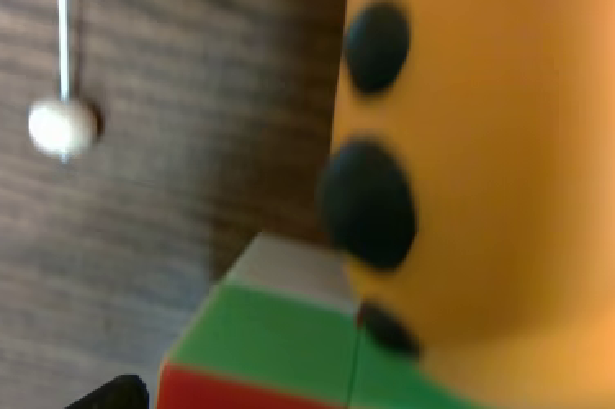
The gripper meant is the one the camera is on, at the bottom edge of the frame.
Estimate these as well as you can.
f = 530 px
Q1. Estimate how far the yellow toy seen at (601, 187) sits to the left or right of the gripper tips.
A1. right 20 millimetres

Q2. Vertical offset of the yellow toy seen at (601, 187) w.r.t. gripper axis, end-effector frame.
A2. up 55 millimetres

